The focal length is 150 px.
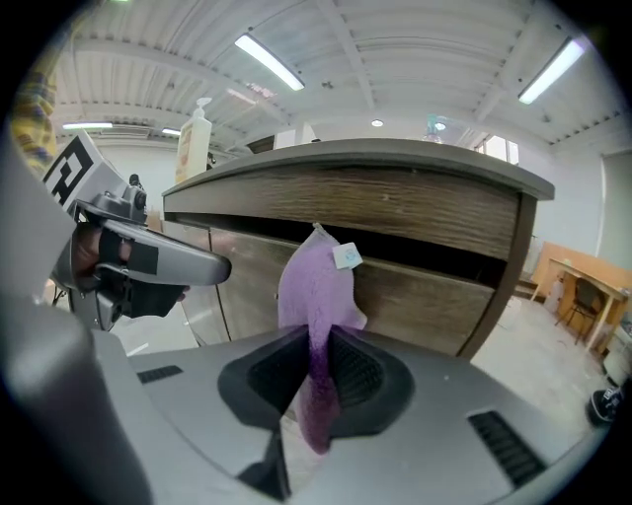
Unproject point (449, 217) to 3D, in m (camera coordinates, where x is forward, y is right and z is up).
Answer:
(0.081, 0.089, 0.024)

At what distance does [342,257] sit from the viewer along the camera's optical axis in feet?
0.370

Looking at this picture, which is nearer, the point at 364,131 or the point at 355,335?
the point at 355,335

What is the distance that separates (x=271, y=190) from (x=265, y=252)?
2.72 inches

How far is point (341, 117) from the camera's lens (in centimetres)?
238.4

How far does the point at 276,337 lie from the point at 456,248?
5.23 inches

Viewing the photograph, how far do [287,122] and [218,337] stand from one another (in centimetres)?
409.8

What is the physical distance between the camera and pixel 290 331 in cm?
9.1

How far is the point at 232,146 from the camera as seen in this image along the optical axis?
3.812 meters

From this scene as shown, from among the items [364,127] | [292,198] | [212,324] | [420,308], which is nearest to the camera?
[420,308]

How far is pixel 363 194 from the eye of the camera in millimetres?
104

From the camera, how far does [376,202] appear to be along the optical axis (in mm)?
101

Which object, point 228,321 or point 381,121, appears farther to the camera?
point 381,121

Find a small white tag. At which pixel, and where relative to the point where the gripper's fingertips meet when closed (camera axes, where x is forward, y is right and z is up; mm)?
[347, 256], offset (6, 29, 49)

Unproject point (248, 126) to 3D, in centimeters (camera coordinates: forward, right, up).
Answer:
(305.5, -188.5, 336.2)

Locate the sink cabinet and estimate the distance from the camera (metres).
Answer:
(424, 301), 0.101 metres

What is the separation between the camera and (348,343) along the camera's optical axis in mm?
77

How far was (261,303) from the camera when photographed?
0.640ft

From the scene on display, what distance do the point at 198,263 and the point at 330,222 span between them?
11.0 cm
